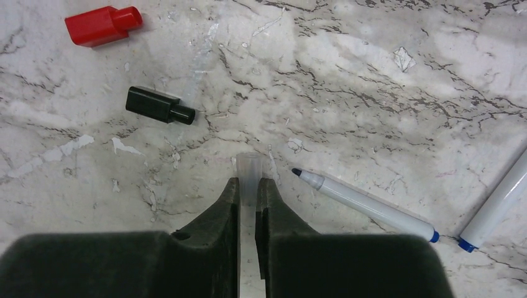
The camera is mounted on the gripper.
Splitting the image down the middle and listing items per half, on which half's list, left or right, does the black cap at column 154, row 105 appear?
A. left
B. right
A

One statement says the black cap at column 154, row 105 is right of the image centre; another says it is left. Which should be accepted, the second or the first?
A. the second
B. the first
A

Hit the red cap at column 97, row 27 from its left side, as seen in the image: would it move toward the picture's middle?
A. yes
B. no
A

